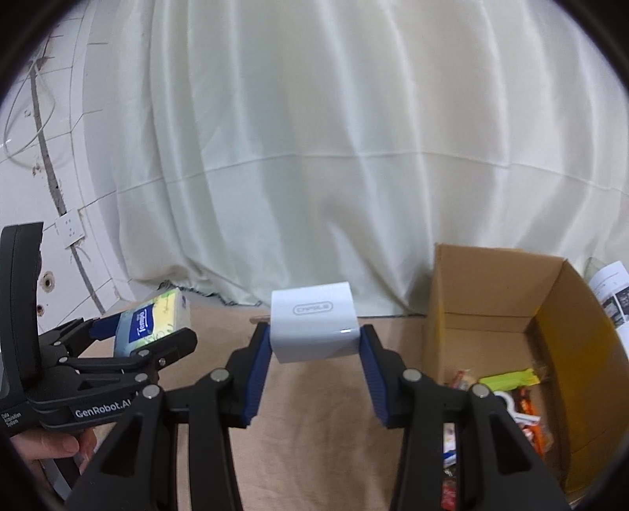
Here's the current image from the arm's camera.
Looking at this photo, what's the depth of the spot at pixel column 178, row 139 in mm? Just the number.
317
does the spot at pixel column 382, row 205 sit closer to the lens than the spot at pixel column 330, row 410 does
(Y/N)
N
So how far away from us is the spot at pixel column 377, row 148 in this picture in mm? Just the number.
279
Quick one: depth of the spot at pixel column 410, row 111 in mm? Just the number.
266
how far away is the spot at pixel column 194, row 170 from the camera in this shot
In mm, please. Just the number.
358
